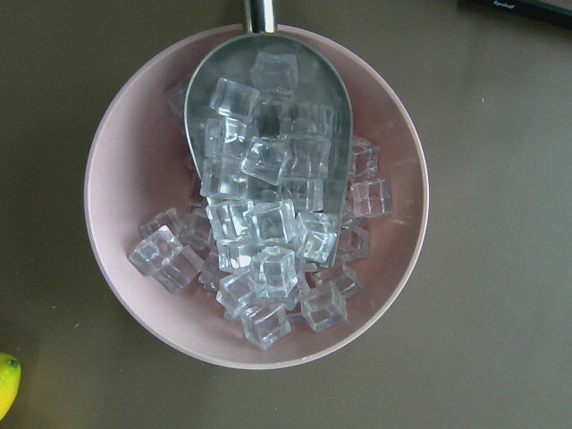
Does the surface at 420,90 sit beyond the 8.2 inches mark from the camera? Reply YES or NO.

YES

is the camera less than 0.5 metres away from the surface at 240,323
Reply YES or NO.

YES

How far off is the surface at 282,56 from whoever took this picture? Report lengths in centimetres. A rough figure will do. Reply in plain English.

The z-distance from the camera to the surface at 282,56 is 24 centimetres.

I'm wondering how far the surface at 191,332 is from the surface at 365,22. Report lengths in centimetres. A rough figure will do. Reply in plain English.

Measured point to point, the surface at 365,22 and the surface at 191,332 are 27 centimetres apart.

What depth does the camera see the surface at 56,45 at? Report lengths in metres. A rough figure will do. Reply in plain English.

Measured from the camera, the surface at 56,45 is 0.34 metres away.

